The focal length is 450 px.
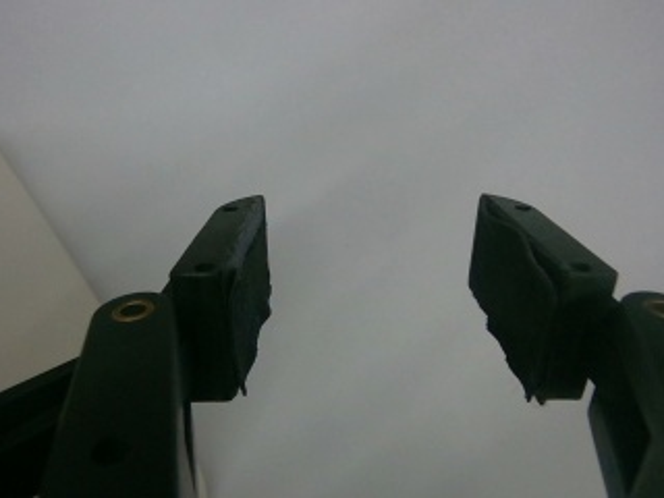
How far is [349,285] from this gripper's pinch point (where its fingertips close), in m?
0.12

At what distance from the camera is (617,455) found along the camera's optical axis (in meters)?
0.07

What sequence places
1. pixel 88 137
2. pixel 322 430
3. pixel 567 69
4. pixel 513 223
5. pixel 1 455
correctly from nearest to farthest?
pixel 1 455
pixel 513 223
pixel 322 430
pixel 88 137
pixel 567 69

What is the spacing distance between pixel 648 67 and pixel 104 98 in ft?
1.04

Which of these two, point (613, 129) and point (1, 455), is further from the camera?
point (613, 129)

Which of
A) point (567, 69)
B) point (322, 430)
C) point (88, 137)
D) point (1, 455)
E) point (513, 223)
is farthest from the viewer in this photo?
point (567, 69)

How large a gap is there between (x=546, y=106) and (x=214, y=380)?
253mm

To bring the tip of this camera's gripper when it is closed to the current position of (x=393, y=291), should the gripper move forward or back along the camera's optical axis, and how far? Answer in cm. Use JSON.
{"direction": "forward", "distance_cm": 12.5}

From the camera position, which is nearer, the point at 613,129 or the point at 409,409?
the point at 409,409

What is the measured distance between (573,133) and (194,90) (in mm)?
218

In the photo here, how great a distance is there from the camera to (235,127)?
0.25 metres

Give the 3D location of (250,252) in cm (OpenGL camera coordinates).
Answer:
(-1.7, -0.1, -9.3)

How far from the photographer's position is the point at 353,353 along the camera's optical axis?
0.23 metres

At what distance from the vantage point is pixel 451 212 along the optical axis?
0.804ft

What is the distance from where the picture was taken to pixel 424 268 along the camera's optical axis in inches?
9.40

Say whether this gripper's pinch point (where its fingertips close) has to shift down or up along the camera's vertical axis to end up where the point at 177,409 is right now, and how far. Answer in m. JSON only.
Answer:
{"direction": "down", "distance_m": 0.018}

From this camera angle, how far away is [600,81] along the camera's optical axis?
26.4 cm

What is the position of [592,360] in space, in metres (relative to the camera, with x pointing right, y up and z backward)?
(0.046, -0.020, -0.078)

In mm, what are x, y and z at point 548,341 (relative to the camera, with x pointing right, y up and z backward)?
(38, -16, -79)

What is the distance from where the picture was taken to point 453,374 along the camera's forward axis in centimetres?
22.9

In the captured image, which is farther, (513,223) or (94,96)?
(94,96)

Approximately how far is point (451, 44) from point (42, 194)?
242 mm

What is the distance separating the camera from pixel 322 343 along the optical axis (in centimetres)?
22.9

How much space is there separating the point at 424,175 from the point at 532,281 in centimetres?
17.2

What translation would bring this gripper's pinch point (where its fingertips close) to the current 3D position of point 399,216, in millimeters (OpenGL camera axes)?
(25, 19, -132)

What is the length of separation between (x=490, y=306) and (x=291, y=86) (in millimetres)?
195

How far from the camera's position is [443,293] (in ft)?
0.78
